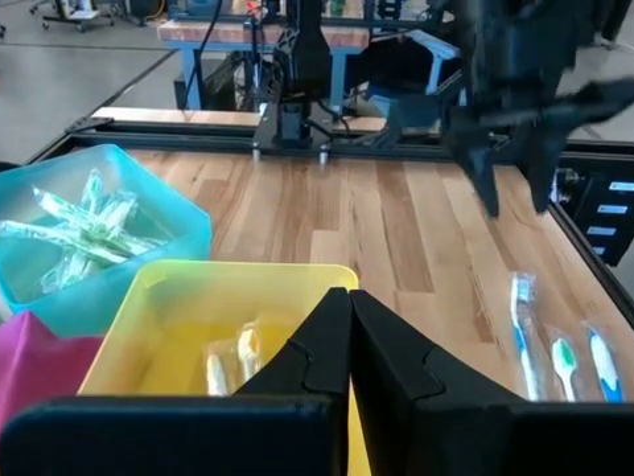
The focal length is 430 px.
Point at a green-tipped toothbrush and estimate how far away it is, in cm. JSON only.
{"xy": [564, 362], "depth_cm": 35.7}
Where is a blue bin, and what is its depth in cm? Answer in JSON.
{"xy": [77, 311], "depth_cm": 35.9}
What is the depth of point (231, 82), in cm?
235.5
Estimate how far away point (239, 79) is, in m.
2.534
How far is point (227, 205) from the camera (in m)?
0.570
